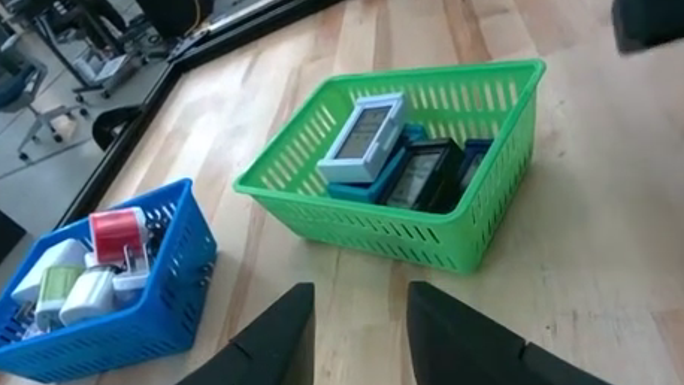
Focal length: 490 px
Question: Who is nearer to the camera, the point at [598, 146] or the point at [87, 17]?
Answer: Closer: the point at [598, 146]

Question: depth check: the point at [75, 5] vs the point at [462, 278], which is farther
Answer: My answer is the point at [75, 5].

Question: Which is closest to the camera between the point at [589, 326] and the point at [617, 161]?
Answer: The closer one is the point at [589, 326].

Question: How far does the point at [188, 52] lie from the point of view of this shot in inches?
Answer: Estimated at 28.0 inches.

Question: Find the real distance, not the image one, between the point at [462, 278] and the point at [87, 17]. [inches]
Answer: Roughly 179.4 inches.

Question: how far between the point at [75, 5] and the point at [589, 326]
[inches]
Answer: I'd say 180.1 inches.

